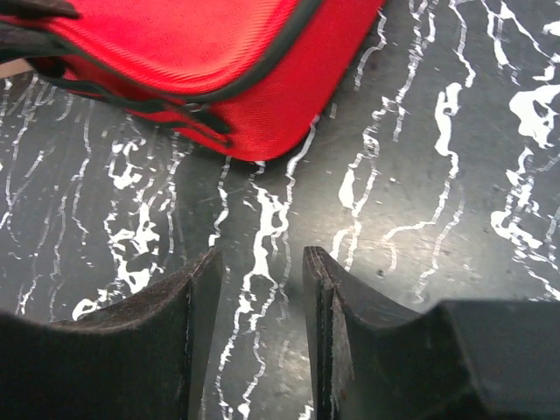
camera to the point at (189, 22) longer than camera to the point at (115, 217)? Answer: No.
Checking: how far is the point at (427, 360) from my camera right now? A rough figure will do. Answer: I'd estimate 40 millimeters.
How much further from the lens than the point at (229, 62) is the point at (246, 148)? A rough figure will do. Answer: 63 millimeters, approximately.
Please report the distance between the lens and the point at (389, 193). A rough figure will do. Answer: Depth: 236 millimeters.
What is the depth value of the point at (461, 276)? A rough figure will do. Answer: It's about 219 millimeters away.
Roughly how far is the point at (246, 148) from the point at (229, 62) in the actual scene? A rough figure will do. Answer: It comes to 68 millimeters.
